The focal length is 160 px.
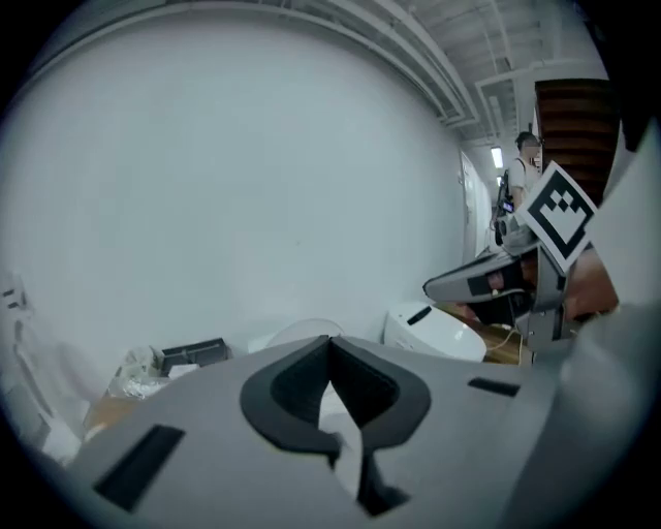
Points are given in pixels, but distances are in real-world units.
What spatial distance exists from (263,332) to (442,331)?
1051 millimetres

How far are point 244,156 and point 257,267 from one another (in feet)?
1.571

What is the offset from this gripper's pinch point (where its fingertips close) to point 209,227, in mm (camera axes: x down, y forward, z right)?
(-192, 402, -474)

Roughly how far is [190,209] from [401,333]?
128.6 centimetres

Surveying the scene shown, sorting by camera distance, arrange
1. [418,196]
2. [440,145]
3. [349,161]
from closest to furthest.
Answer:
[349,161] < [418,196] < [440,145]

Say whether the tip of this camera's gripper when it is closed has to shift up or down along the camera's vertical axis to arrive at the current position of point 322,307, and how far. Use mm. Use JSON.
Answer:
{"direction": "down", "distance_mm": 187}

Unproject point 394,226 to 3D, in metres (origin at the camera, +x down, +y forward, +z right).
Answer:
(-0.269, 1.077, 0.477)

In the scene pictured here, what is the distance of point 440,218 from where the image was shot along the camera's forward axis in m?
1.548

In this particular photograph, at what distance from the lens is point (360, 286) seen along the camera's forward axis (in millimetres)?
967

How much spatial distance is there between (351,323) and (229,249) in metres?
0.809

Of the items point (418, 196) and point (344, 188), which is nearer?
point (344, 188)

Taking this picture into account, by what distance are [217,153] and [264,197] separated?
28.0 cm

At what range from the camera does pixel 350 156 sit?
806 mm

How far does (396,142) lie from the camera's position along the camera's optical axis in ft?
3.302

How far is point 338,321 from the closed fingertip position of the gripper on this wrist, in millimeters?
845

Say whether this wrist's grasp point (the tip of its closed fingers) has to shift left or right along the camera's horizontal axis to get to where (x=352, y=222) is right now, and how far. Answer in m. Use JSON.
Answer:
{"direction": "right", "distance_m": 0.128}

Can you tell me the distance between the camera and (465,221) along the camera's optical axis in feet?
7.211

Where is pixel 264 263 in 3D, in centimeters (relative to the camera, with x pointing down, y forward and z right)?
(0.3, 64.8, -27.8)

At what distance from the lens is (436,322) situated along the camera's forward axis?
0.904 metres

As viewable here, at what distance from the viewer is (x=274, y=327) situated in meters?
0.694

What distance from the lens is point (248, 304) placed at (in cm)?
62.5

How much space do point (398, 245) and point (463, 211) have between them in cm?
216.4

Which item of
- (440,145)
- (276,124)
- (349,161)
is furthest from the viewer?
(440,145)

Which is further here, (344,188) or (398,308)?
(398,308)

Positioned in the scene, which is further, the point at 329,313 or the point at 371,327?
the point at 371,327

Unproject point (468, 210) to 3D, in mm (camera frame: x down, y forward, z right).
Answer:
(-1002, 2269, 2621)

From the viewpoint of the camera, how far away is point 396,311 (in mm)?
1084
